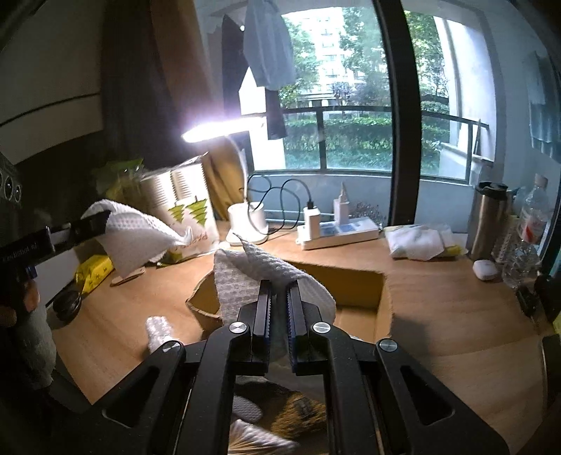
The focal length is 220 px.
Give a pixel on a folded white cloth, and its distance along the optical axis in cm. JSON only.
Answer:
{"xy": [417, 241], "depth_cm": 38.5}

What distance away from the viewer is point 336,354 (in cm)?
6.3

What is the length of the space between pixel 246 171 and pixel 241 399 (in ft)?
1.530

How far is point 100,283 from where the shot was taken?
39.4cm

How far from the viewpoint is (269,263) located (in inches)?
4.80

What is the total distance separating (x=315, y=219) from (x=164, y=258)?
36.9 cm

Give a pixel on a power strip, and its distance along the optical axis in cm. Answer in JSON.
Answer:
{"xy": [336, 231], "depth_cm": 48.2}

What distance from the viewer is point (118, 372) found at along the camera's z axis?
0.680 feet

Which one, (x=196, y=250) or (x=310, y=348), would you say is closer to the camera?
(x=310, y=348)

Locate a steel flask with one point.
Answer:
(487,216)

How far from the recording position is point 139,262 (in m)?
0.158

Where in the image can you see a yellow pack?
[92, 267]

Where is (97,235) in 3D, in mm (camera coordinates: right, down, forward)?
(-150, 6, 134)

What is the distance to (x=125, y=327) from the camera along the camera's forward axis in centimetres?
29.2

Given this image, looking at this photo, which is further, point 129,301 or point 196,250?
point 196,250

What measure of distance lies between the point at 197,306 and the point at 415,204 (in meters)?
0.571

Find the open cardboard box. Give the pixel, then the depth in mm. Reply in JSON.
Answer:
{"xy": [353, 283], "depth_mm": 298}

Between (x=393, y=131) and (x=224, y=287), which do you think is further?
(x=393, y=131)

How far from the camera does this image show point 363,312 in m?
0.293

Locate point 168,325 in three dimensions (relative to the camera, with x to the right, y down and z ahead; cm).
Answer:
(-16.5, 14.8, 27.6)

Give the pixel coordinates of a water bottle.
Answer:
[529,216]

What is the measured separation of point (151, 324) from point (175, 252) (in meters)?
0.218

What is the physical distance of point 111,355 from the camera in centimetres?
23.2
